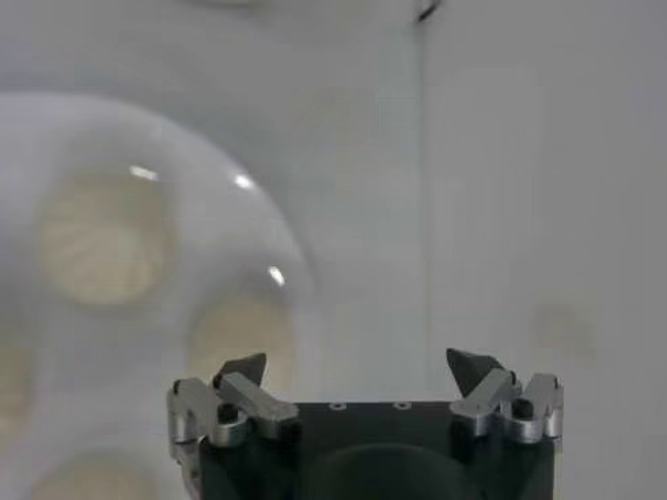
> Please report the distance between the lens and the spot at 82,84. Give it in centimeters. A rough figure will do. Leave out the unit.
29
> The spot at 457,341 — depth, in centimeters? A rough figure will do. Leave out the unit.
47
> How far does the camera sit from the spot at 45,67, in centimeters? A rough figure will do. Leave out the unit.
28
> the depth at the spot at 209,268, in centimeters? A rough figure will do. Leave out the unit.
33
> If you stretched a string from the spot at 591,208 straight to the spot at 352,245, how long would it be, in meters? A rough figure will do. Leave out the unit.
0.21
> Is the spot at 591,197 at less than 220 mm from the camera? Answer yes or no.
no
